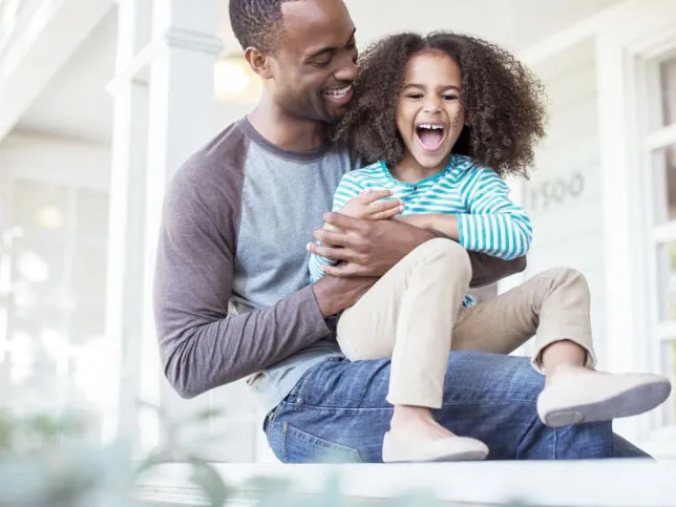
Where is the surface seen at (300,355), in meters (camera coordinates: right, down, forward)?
(-0.06, 0.17, 1.59)

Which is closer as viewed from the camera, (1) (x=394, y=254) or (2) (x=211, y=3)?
(1) (x=394, y=254)

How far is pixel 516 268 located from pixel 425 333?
40cm

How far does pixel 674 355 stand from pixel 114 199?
203 centimetres

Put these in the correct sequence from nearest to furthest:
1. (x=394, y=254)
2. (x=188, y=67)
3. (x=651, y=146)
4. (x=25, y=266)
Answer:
(x=394, y=254), (x=188, y=67), (x=651, y=146), (x=25, y=266)

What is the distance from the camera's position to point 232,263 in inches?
65.2

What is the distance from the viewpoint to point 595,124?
404 cm

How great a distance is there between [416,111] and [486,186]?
0.18 meters

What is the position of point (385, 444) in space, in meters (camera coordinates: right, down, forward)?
(0.06, 0.26, 1.27)

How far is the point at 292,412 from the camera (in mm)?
1569

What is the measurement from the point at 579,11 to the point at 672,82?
1.58 ft

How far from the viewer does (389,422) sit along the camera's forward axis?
1414 millimetres

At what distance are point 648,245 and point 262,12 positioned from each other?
2.26 metres

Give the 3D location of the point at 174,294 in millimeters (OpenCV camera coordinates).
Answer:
(-274, 69, 1595)

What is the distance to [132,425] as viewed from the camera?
49cm

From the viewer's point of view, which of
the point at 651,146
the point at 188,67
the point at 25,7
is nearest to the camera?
the point at 188,67

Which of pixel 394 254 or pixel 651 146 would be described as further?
pixel 651 146

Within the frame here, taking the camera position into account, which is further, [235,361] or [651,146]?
[651,146]

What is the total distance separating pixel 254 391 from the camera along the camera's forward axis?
1679 millimetres

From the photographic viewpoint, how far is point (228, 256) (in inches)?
64.3

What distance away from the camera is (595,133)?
4046 millimetres

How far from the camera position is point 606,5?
11.9ft

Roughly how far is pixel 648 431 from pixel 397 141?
2182 millimetres
